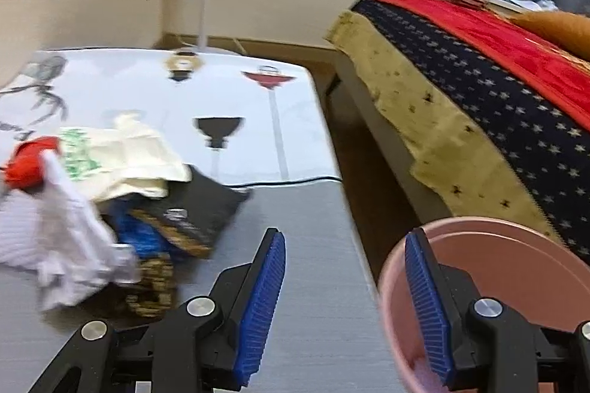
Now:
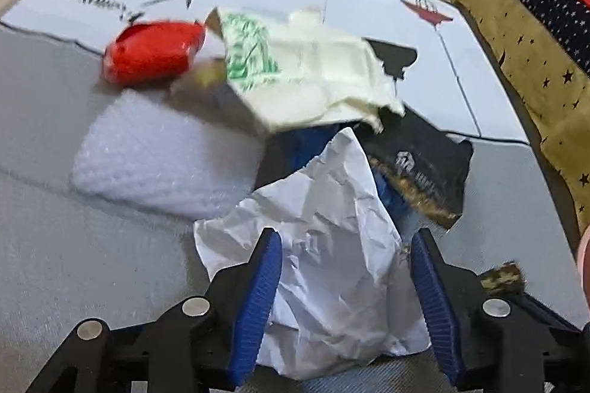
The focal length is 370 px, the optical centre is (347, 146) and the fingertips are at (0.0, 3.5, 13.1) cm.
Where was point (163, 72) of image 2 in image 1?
[39, 177]
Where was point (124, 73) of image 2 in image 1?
[15, 183]
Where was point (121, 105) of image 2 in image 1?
[11, 203]
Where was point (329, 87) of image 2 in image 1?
[116, 174]
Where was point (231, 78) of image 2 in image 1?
[68, 177]
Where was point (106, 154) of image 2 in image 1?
[3, 237]
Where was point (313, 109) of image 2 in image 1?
[101, 192]
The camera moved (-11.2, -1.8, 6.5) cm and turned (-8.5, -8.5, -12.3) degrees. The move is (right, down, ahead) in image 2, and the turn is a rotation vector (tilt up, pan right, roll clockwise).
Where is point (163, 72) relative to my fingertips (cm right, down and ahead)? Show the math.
Match in image 1: (39, 177)
Lens distortion: too large to triangulate
Depth by eye: about 20.5 cm
Right of the camera: about -11.4 cm
Down from the camera: about -4.5 cm
Offset = (right, down, depth) - fingertips = (-11.4, -4.5, 20.5) - (0.0, 3.5, 13.1) = (-11.4, -8.0, 7.4) cm
Between the fingers? no
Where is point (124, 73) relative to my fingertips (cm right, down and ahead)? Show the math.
Match in image 1: (15, 183)
Lens distortion: too large to triangulate
Depth by eye: about 19.2 cm
Right of the camera: about -13.6 cm
Down from the camera: about -4.4 cm
Offset = (right, down, depth) - fingertips = (-13.6, -4.4, 19.2) - (0.0, 3.5, 13.1) = (-13.6, -7.9, 6.1) cm
Between the fingers? no
